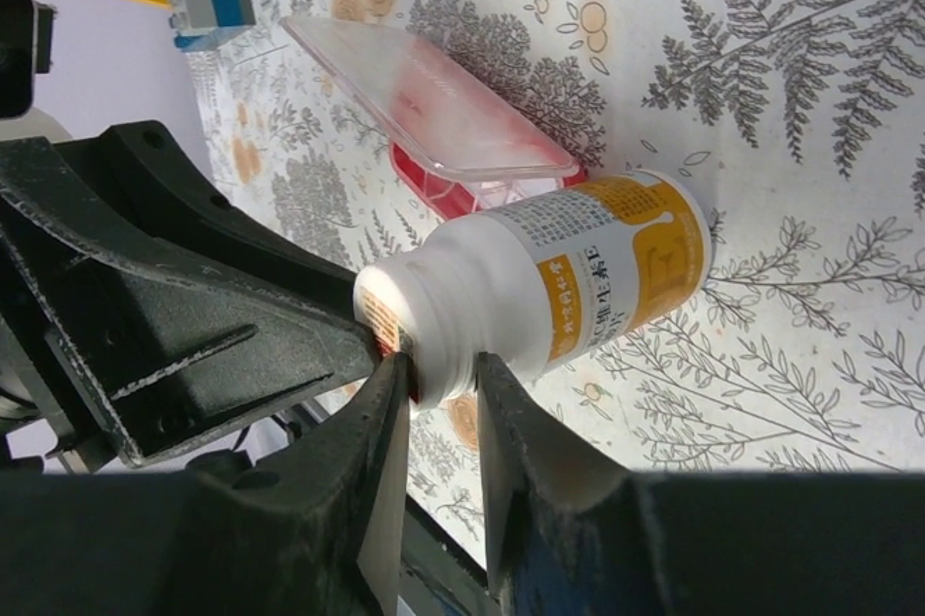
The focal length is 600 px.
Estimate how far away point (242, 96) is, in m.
0.519
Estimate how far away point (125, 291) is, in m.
0.172
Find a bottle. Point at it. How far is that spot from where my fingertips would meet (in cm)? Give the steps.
Where the fingertips would meet: at (444, 363), depth ≈ 14.9 cm
Bottle: at (547, 271), depth ≈ 15.5 cm
Forward = object depth - fingertip depth = 15.5 - 14.9 = 0.6 cm
Right of the fingertips ≈ 2.6 cm
Down from the fingertips ≈ -2.3 cm
Straight-line distance = √(forward² + right² + down²) = √(0.6² + 2.6² + (-2.3)²) = 3.5 cm
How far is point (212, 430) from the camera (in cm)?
17.3
